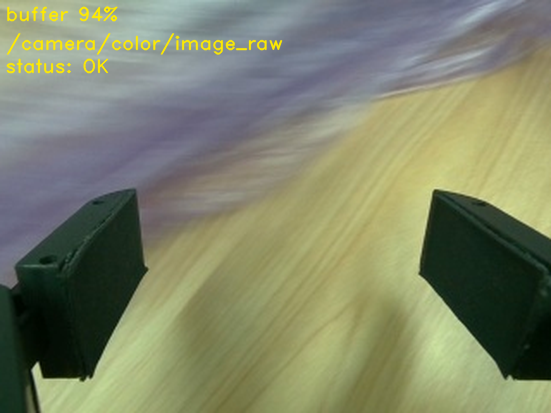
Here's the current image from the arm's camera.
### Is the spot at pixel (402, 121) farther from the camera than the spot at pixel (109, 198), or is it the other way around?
The spot at pixel (402, 121)

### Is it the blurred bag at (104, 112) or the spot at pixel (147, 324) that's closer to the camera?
The spot at pixel (147, 324)

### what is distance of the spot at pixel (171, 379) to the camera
10.6 cm

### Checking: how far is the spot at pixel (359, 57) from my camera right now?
16.5 cm

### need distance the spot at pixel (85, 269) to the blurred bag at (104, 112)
10.6 cm

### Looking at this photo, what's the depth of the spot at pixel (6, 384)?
4.5 cm

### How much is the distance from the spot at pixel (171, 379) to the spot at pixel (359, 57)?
14.6 cm

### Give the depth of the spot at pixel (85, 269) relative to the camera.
6.9 cm

